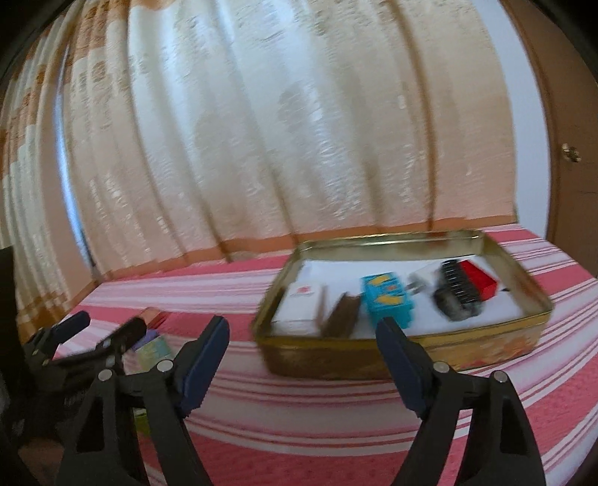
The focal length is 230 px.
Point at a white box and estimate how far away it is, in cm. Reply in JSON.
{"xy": [299, 313], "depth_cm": 22.1}
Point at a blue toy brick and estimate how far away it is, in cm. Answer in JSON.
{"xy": [378, 287], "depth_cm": 22.8}
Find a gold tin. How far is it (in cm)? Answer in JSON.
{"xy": [329, 358], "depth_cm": 16.6}
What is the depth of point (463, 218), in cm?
38.1
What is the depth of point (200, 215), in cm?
42.0
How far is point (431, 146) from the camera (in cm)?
32.0
